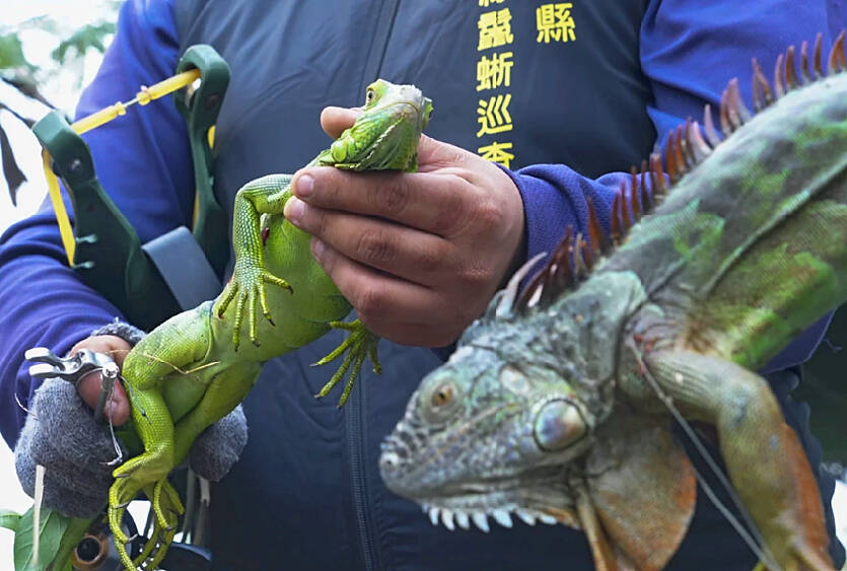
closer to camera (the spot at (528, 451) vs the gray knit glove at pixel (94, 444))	The spot at (528, 451).
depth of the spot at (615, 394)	21.2 inches.
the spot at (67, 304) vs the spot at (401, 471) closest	The spot at (401, 471).
